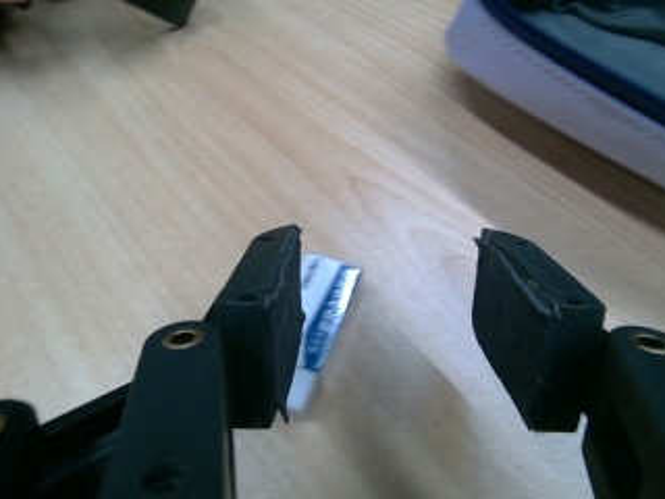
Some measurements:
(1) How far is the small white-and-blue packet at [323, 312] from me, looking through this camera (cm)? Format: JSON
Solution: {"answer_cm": 12}
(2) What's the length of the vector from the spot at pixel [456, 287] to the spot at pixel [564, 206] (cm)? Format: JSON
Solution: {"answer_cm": 5}
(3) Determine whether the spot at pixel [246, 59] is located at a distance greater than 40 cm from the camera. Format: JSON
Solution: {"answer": false}
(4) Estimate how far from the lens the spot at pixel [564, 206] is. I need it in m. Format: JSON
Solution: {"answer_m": 0.15}
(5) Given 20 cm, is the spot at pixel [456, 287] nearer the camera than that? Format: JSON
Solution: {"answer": true}
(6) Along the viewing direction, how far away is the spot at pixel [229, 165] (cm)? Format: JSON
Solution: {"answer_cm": 17}
